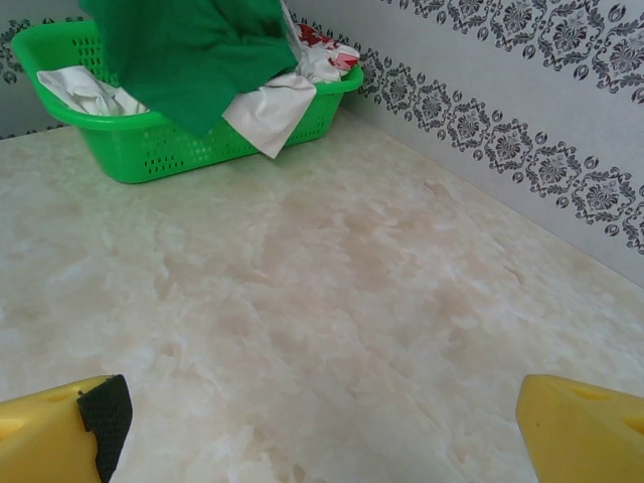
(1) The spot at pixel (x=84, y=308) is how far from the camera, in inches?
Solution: The depth is 12.6 inches.
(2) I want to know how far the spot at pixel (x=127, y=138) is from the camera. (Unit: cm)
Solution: 37.8 centimetres from the camera.
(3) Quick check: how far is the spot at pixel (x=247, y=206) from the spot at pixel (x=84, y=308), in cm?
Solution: roughly 19.1 centimetres
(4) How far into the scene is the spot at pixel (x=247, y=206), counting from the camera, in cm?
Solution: Around 44.3 centimetres.
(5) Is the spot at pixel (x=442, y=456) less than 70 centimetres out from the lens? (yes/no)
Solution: yes
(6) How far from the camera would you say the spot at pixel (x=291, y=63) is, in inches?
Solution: The depth is 17.6 inches.
